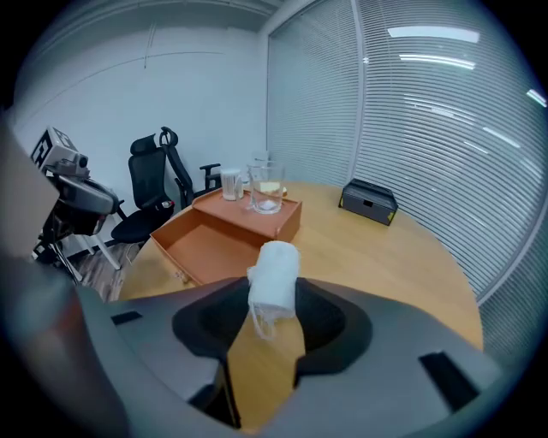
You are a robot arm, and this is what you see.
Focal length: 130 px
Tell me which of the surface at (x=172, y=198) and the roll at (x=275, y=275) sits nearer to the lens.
the roll at (x=275, y=275)
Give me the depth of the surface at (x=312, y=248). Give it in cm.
approximately 28.4cm
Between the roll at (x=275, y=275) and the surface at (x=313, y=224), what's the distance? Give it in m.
approximately 0.294m
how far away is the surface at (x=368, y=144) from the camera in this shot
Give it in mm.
approximately 587mm
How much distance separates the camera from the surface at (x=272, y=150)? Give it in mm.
approximately 1395mm
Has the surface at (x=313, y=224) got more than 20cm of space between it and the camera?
yes
